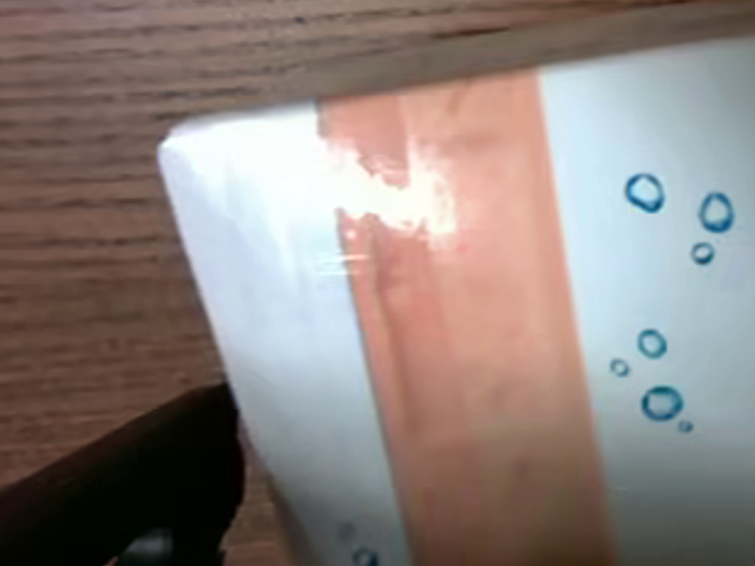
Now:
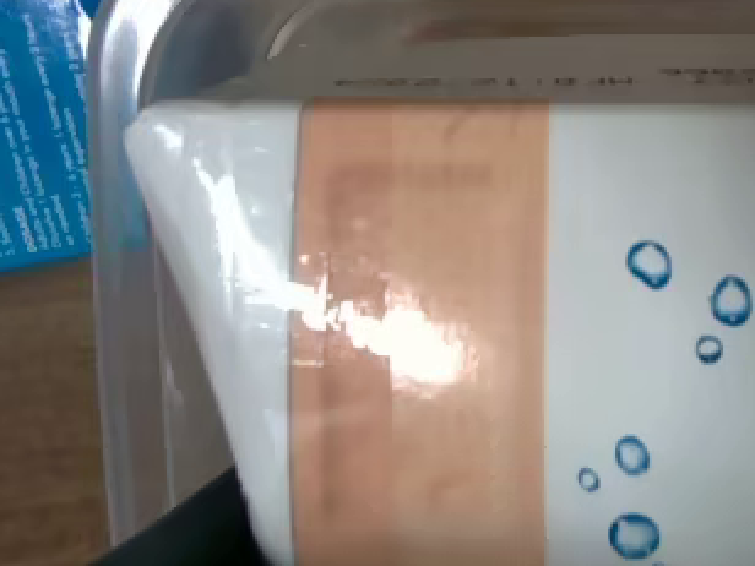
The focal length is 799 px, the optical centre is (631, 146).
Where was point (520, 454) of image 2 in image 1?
moved
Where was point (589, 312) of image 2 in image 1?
moved
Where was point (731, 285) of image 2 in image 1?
moved
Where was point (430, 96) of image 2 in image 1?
moved
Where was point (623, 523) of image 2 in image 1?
moved
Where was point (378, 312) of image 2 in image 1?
moved
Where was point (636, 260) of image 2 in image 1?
moved
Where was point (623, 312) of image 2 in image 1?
moved
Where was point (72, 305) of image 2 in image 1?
out of view
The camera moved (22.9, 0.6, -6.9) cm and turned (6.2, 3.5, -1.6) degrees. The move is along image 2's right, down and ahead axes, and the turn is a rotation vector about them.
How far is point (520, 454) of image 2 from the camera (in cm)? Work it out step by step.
In image 1: it moved, so can't triangulate
Estimated depth: about 6.4 cm
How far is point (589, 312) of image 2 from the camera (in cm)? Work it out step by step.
In image 1: it moved, so can't triangulate
Estimated depth: about 6.3 cm
